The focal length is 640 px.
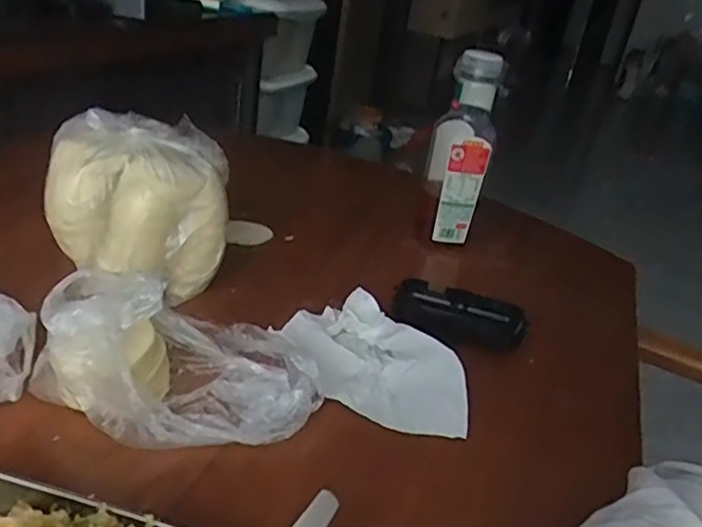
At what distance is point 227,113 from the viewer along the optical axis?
140.1 cm

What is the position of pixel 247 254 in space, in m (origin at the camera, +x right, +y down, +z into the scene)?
(-0.104, -0.009, 0.636)

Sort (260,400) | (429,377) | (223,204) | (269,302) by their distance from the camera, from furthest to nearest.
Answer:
(269,302)
(223,204)
(429,377)
(260,400)

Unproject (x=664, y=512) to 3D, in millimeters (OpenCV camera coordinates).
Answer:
(153, 121, 311)

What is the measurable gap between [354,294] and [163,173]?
174 mm

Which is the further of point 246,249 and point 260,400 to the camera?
point 246,249

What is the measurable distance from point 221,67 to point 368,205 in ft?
1.763

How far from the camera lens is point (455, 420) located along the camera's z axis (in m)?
0.430

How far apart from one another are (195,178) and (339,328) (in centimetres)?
16.2

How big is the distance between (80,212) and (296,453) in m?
0.252

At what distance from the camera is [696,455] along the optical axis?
4.910 feet

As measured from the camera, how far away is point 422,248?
0.725 meters

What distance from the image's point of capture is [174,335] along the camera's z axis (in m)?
0.436

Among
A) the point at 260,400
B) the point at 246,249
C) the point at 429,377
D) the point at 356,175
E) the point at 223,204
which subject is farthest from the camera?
the point at 356,175

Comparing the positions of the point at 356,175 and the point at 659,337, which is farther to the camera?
the point at 356,175

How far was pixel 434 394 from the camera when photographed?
45.0 centimetres

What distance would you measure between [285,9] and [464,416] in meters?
1.361

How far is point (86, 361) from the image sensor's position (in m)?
0.360

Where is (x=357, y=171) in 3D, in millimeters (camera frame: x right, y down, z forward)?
(10, -150, 1037)

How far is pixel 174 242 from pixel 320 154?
0.618 meters

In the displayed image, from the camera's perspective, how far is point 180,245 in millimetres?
494

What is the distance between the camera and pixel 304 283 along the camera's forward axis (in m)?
0.581

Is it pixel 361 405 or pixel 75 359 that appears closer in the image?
pixel 75 359
